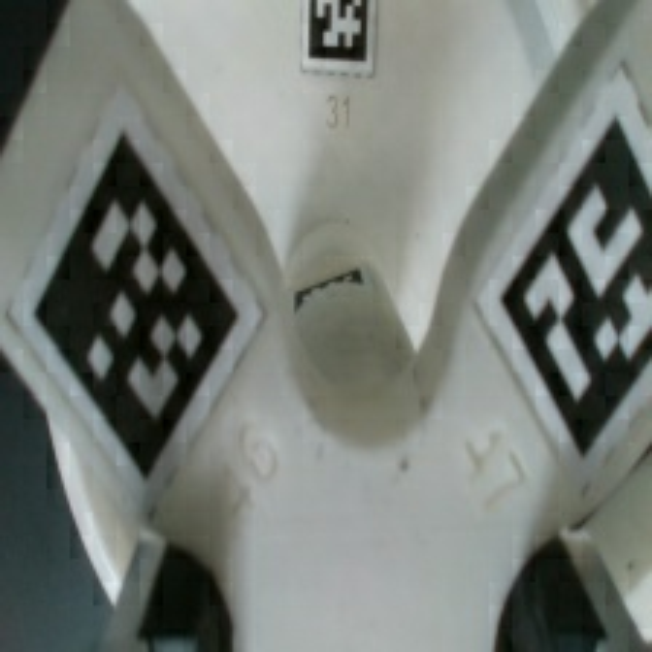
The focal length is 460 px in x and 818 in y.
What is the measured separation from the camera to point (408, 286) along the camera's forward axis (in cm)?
17.3

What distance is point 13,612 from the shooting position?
188 millimetres

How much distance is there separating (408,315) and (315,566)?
0.362ft

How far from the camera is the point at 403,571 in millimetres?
72

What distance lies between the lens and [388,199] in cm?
16.7

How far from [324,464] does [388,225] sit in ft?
0.355

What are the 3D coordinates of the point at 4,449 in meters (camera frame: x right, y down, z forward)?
(-0.125, 0.028, 0.177)

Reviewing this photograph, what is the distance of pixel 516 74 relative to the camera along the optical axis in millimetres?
162

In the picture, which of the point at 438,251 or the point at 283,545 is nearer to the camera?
the point at 283,545

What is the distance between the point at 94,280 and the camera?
60 millimetres

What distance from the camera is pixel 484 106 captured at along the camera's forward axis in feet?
0.537

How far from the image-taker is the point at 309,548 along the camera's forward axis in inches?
2.79

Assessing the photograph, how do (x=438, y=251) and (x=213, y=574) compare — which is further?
(x=438, y=251)

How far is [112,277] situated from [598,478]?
0.070 meters

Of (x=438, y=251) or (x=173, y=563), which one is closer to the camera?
(x=173, y=563)

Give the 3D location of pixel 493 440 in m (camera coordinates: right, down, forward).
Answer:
(0.024, 0.010, 0.067)

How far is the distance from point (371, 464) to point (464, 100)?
4.64 inches

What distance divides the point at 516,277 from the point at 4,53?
0.565 ft

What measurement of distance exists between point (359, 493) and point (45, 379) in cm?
4.4

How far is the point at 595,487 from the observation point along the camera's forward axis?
0.068 m

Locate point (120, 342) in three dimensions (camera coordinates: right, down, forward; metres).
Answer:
(-0.028, 0.002, 0.062)
